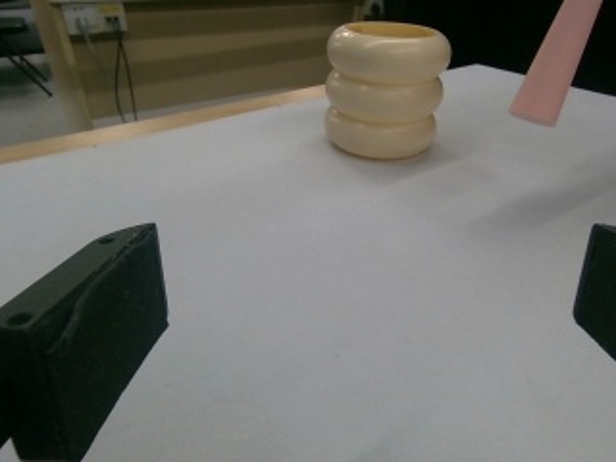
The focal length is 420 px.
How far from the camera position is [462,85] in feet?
1.840

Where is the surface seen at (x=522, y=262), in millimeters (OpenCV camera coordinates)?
(131, 19, 248)

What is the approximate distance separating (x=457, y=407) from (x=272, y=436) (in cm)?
7.6

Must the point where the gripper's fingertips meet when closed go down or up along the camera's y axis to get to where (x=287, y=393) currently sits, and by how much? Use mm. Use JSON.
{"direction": "down", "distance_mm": 66}

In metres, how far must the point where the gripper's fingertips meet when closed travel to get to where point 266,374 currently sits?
0.099

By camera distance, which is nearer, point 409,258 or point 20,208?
point 409,258

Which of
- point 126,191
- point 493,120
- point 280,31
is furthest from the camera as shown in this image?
point 280,31

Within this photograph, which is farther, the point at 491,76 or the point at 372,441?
the point at 491,76

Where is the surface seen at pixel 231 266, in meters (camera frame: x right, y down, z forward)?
(-0.043, 0.020, 0.243)

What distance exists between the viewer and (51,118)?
94.35 inches

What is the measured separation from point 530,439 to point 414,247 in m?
0.127

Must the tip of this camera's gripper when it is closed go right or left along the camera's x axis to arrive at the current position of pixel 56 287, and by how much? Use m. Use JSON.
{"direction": "left", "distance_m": 0.054}

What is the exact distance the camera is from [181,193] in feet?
1.027

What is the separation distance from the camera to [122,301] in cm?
7.6

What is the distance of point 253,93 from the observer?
1706 millimetres

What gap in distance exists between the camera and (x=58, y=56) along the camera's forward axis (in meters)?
1.472

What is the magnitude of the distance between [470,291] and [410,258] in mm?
40

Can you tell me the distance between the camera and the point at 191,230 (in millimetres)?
273

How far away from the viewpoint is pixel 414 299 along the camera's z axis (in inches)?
8.72

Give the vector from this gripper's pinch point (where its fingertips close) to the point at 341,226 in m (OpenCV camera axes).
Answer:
(0.008, -0.005, 0.168)

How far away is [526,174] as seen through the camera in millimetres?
348

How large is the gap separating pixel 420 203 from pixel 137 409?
22.4cm

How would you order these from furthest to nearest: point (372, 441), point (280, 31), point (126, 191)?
point (280, 31) → point (126, 191) → point (372, 441)

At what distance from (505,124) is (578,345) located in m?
0.315

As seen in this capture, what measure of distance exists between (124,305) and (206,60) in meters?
1.639

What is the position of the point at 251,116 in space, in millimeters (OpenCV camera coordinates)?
(-61, -124, 455)

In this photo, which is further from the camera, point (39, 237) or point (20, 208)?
point (20, 208)
